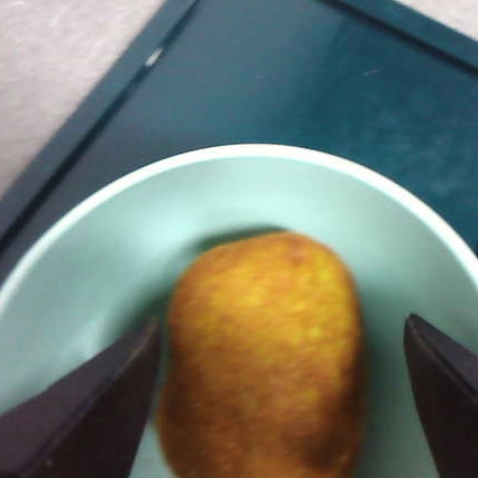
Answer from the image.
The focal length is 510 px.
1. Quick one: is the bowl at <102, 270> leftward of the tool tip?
yes
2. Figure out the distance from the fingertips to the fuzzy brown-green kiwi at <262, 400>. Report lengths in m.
roughly 0.017 m
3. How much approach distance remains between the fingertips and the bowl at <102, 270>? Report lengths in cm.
roughly 1.7 cm
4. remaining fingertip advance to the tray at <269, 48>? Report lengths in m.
roughly 0.113 m
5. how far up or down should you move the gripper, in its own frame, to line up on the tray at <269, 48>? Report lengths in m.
up 0.060 m
